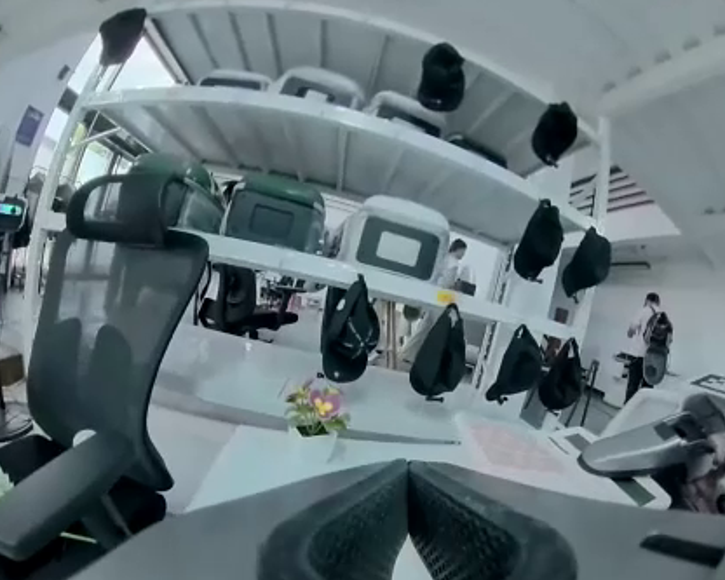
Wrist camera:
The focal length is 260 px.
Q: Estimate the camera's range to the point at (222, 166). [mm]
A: I'd say 1245 mm.
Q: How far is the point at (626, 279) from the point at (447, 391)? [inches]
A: It comes to 181.8 in.
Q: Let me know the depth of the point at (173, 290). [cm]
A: Estimated at 51.6 cm.
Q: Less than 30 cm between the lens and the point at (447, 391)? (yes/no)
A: No.
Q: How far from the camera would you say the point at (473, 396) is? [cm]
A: Roughly 109.8 cm.
